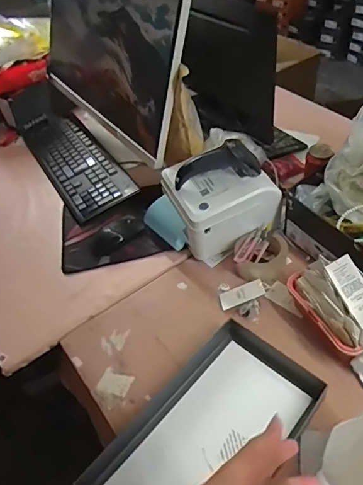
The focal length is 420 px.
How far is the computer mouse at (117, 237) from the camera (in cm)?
85.5
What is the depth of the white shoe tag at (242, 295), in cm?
74.6
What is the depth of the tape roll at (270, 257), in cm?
79.8
